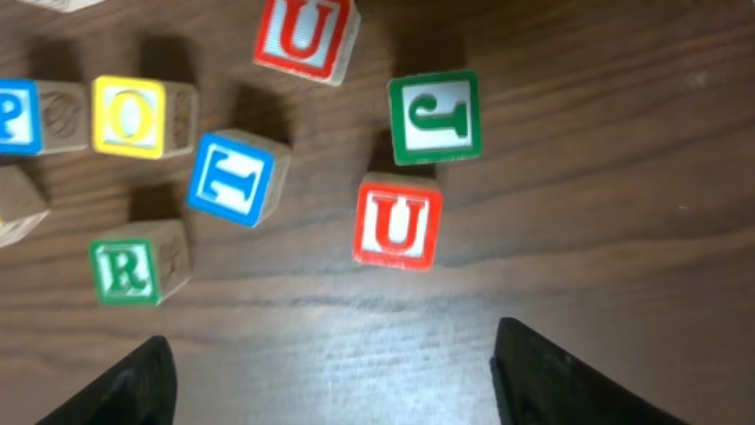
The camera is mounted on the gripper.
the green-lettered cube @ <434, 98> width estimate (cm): 3
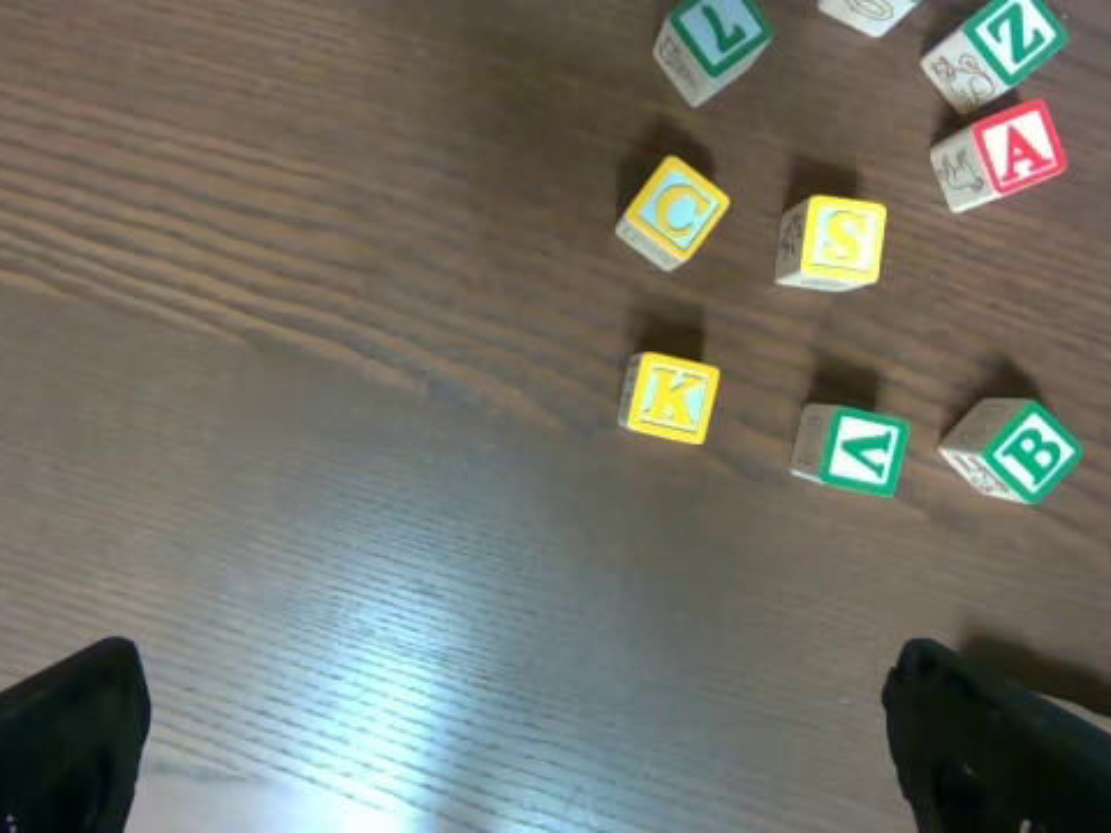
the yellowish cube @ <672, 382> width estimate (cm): 3
